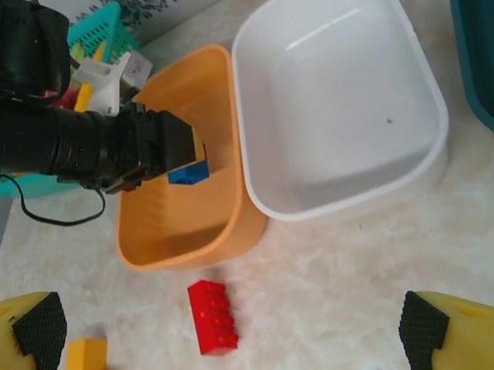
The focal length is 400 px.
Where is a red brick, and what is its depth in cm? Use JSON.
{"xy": [212, 318], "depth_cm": 35.2}
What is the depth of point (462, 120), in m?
0.315
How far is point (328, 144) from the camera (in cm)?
37.9
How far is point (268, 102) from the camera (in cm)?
42.6
